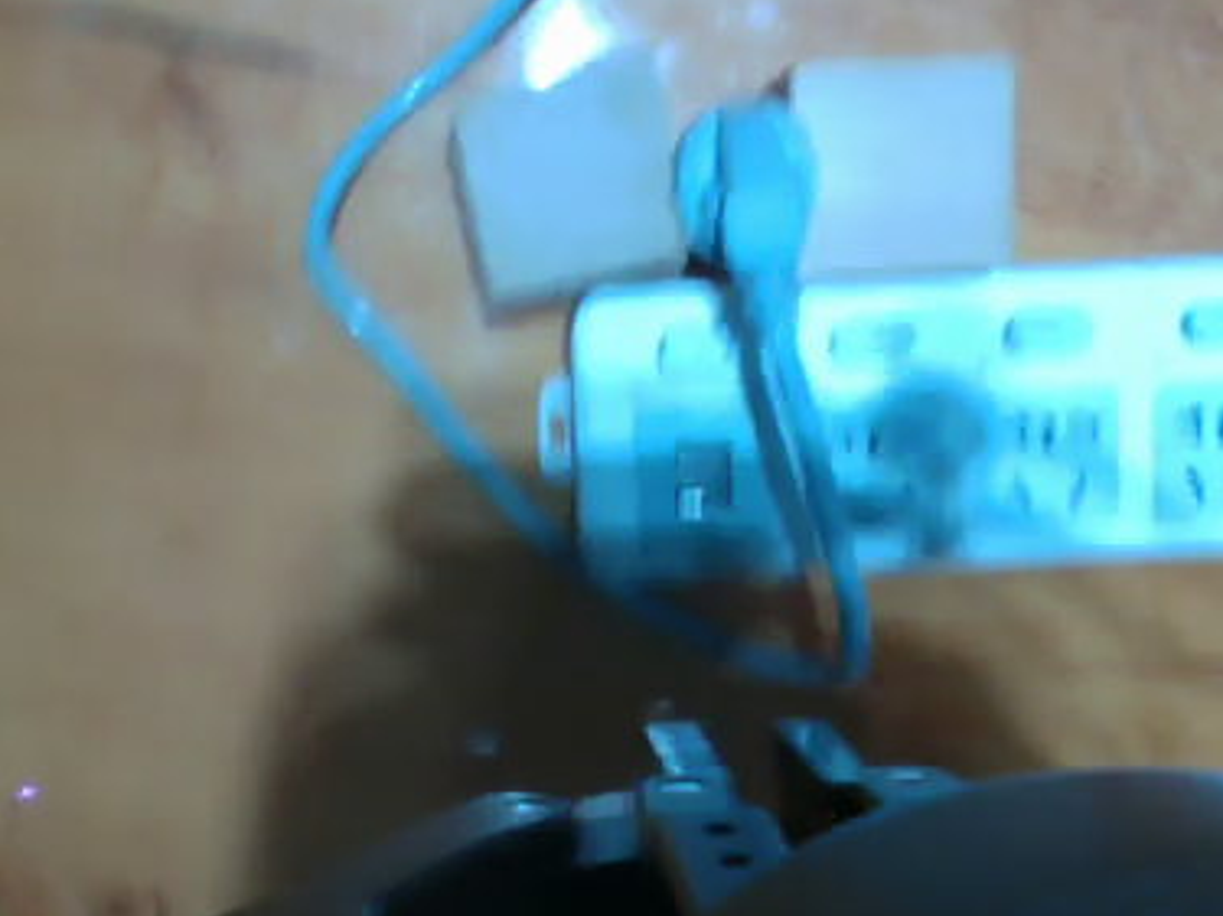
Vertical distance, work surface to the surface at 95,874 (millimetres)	0
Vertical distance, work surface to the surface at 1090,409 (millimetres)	31
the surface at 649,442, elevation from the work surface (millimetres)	29
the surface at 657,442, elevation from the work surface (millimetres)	29
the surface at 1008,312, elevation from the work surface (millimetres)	32
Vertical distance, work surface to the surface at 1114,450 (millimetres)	31
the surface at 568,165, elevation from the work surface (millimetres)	49
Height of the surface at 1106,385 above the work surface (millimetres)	32
